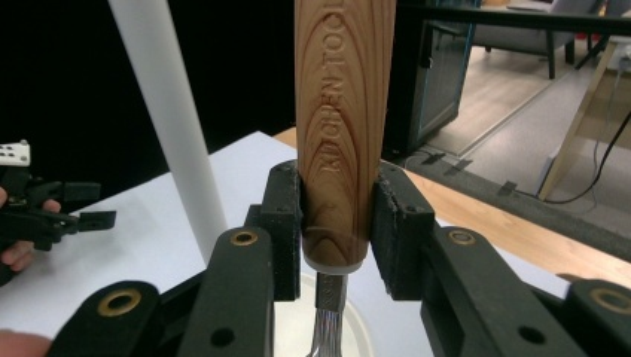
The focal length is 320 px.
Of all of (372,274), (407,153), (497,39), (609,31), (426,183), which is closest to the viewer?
(372,274)

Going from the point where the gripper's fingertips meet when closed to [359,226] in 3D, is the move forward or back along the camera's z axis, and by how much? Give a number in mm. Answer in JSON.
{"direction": "back", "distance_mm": 19}

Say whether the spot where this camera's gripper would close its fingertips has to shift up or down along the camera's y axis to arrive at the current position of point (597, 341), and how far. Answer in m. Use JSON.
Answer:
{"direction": "down", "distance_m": 0.020}

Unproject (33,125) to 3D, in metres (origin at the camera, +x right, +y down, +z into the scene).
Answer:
(-0.756, -0.141, 0.862)

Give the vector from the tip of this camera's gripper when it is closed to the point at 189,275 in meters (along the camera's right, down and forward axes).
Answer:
(-0.157, 0.109, 0.269)

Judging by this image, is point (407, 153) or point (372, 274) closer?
point (372, 274)

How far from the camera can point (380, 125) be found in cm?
8.7

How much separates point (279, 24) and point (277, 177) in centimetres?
136.9

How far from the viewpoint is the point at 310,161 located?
8.8 centimetres

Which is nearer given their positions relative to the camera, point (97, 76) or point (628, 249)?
point (97, 76)

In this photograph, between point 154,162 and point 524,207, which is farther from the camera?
point 524,207

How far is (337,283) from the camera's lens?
0.10 m

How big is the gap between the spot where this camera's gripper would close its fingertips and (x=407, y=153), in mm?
1744

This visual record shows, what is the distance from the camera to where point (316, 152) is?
3.39 inches

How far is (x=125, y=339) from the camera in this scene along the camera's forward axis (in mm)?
48

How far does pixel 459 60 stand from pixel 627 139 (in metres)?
0.91

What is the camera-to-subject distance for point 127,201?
0.51 m

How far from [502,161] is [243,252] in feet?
6.45

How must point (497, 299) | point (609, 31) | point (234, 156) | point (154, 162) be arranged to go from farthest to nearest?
point (154, 162) → point (609, 31) → point (234, 156) → point (497, 299)

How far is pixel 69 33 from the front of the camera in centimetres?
84.8

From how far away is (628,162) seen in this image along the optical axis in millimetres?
1652

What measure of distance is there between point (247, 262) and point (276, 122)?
58.15 inches

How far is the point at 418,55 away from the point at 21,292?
148.1cm

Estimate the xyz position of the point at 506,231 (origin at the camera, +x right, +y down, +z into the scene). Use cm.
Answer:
(25.4, 7.1, 42.7)

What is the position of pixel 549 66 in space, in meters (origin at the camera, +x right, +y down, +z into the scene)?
(2.037, -0.971, 2.782)

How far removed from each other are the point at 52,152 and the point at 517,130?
2310mm

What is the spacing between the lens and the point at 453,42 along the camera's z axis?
165.2 centimetres
